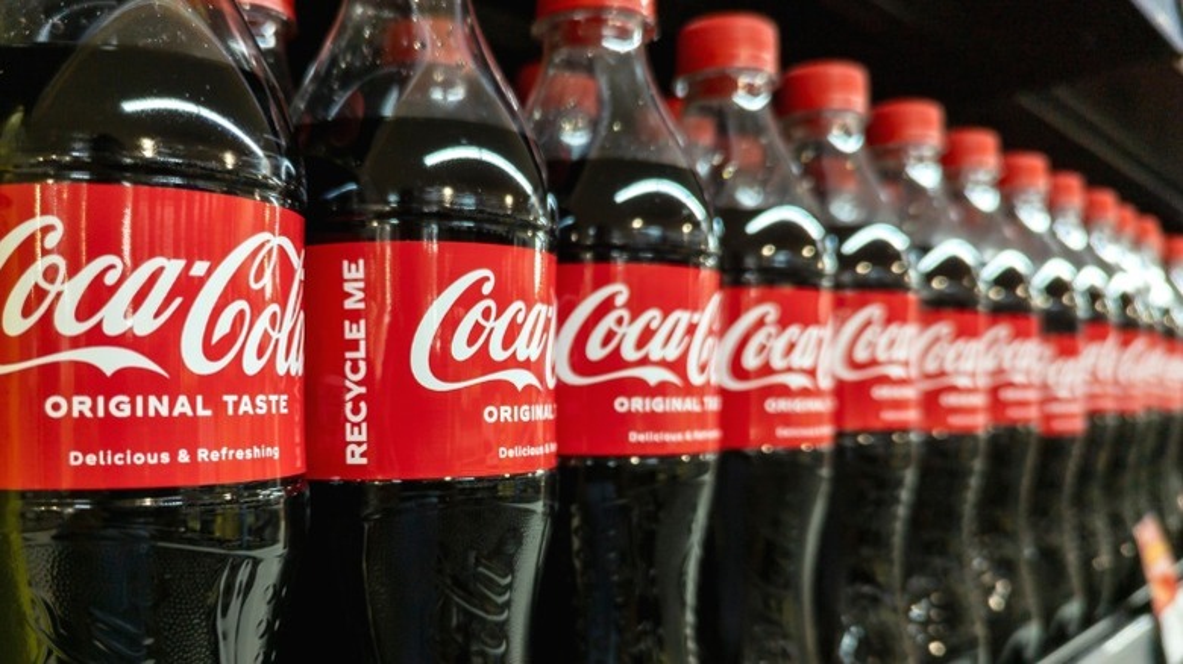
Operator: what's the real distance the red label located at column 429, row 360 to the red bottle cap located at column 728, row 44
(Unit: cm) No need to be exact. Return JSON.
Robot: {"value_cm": 17}
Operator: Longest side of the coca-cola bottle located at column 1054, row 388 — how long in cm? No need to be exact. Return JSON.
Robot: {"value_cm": 21}
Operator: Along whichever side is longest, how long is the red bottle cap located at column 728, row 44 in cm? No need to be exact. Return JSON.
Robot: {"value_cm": 3}
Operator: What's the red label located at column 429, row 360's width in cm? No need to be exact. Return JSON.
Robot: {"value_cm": 6}
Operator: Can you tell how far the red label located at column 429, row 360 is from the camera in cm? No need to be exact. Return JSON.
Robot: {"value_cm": 42}
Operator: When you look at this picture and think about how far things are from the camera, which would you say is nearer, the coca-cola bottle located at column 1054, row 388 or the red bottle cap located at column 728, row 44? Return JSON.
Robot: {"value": "red bottle cap"}
